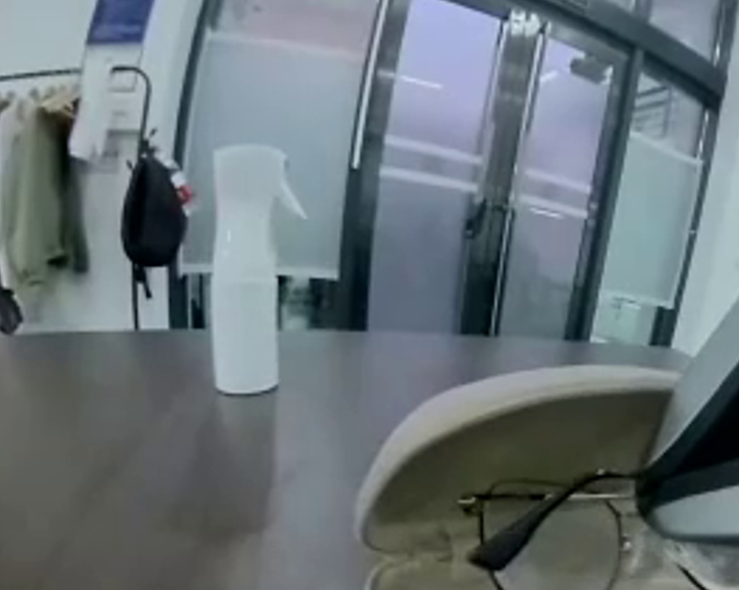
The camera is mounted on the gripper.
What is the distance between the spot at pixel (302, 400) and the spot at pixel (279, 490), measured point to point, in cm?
~13.8 centimetres
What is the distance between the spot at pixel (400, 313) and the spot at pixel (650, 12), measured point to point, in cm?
~274.0 centimetres
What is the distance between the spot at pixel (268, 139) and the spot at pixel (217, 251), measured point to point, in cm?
~226.6 centimetres
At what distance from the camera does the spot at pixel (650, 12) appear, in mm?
~2437 millimetres
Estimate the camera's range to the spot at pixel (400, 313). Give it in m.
~2.616 metres
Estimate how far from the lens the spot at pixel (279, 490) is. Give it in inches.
~9.1 inches
